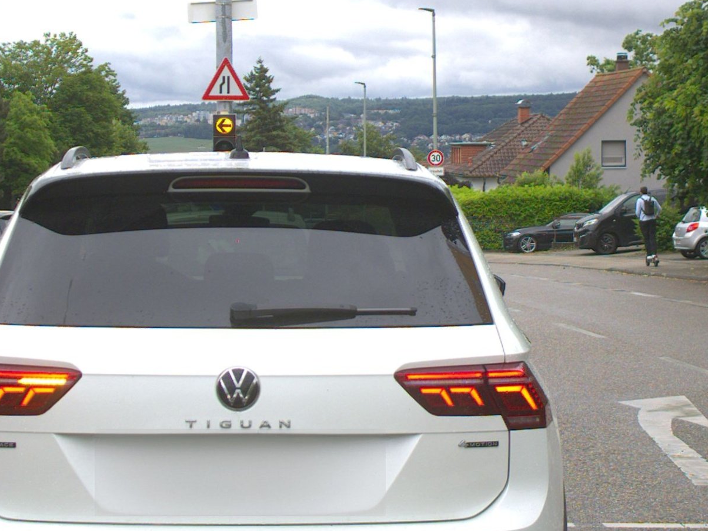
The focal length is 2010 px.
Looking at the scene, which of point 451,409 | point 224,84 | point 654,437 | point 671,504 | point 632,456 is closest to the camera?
point 451,409

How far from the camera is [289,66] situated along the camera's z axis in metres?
34.1

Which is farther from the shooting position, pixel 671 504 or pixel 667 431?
pixel 667 431

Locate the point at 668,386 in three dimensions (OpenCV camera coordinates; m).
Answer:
(2.60, 0.99, 16.74)

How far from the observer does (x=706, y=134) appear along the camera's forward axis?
152 ft

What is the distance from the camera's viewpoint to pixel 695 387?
1669 centimetres

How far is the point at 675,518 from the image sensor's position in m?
9.80

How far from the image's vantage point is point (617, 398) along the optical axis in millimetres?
15645

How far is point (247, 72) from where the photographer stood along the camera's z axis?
111 ft

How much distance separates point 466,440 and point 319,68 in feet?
95.7

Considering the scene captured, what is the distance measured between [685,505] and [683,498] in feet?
1.00

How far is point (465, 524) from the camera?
16.4ft

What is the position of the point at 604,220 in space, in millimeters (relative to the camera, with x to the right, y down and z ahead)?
(7729, -1386, 62474)

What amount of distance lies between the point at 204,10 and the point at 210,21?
0.27 metres

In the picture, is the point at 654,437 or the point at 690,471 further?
the point at 654,437

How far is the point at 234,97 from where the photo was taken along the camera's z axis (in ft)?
111

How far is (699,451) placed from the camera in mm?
12395

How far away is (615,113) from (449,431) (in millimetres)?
74368

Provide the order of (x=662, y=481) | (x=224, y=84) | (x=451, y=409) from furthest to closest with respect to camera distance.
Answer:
(x=224, y=84) > (x=662, y=481) > (x=451, y=409)

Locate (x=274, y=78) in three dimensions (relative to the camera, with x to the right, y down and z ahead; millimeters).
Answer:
(-1342, -3126, 33890)

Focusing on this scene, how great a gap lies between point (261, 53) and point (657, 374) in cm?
1700

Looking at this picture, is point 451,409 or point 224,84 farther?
point 224,84

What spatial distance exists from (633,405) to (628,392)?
1101 mm
